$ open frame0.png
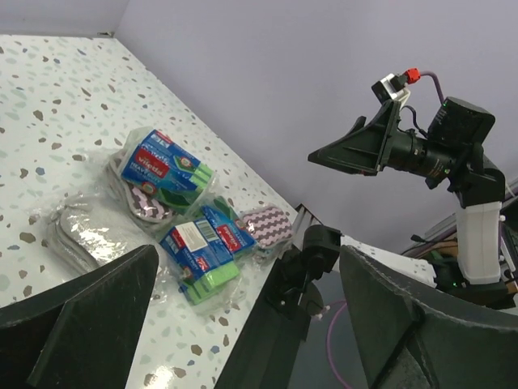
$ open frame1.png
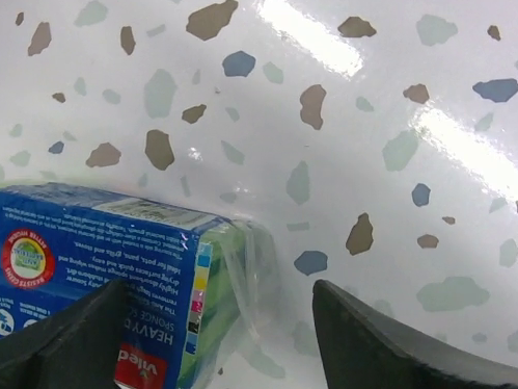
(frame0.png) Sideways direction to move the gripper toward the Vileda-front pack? Left
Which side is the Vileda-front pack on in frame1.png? Left
